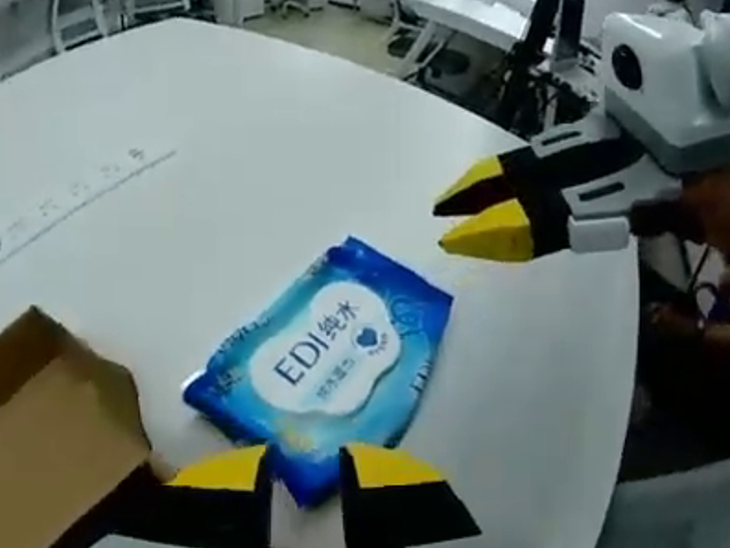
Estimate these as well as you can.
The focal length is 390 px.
the white cloud-shaped label width, estimated:
70 millimetres
the brown cardboard shoe box depth value:
192 millimetres
the white cloud-shaped label range from camera:
238 millimetres
